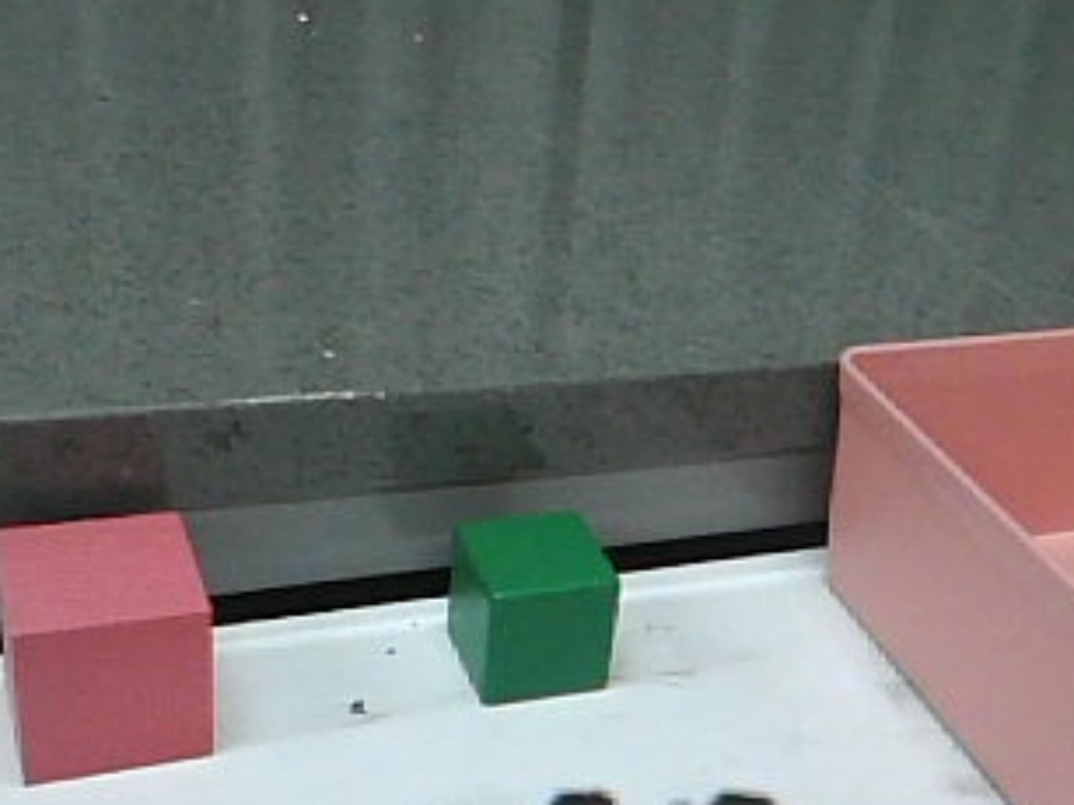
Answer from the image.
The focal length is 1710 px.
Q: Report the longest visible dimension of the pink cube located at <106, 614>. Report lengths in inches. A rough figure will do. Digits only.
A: 3
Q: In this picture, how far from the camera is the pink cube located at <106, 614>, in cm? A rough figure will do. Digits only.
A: 54
